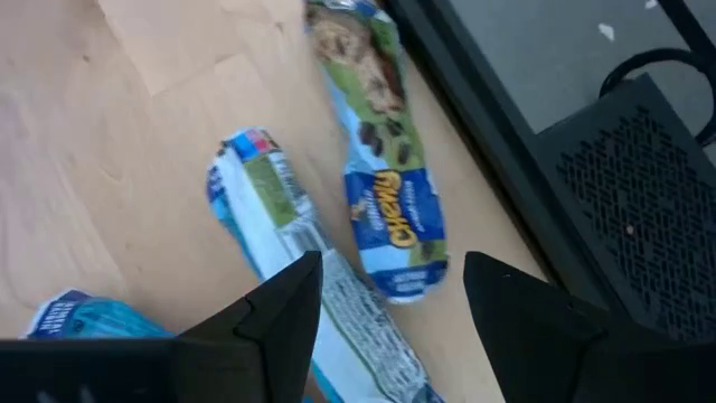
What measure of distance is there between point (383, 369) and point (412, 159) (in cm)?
7.6

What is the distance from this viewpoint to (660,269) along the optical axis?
0.142 meters

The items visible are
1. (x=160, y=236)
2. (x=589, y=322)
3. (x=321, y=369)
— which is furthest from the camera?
(x=160, y=236)

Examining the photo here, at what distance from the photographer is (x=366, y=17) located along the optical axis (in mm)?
142

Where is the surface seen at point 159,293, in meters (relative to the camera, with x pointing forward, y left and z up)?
(0.145, 0.081, -0.037)

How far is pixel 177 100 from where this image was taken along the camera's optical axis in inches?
6.03

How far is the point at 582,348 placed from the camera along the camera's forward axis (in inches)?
2.31

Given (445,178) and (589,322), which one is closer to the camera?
(589,322)

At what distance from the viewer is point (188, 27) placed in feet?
0.513

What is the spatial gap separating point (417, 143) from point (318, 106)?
47 millimetres

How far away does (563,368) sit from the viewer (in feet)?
0.209

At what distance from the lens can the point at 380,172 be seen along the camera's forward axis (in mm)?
131

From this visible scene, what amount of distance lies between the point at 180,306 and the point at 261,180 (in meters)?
0.065

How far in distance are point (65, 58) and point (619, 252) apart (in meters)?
0.243

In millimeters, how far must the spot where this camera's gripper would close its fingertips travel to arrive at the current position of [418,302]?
47

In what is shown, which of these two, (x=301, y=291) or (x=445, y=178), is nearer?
(x=301, y=291)

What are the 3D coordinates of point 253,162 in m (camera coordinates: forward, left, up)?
(0.127, 0.037, 0.014)

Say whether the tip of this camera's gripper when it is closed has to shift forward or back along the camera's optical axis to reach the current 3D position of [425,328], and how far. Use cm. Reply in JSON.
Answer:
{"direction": "forward", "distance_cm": 3.8}

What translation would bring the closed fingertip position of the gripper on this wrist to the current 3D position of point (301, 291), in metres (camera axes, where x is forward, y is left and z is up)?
(-0.030, 0.023, -0.001)

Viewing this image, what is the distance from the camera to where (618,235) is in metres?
0.143

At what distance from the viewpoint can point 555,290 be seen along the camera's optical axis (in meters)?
0.077

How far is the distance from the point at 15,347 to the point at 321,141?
0.127m

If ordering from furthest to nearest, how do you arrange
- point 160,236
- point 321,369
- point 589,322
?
point 160,236, point 321,369, point 589,322

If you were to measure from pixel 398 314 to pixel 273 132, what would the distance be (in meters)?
0.092

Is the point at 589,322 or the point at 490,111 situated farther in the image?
the point at 490,111

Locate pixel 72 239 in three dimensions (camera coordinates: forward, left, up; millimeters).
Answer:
(146, 117, -15)

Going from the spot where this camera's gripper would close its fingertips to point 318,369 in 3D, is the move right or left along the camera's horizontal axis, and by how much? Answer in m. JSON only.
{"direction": "left", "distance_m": 0.025}
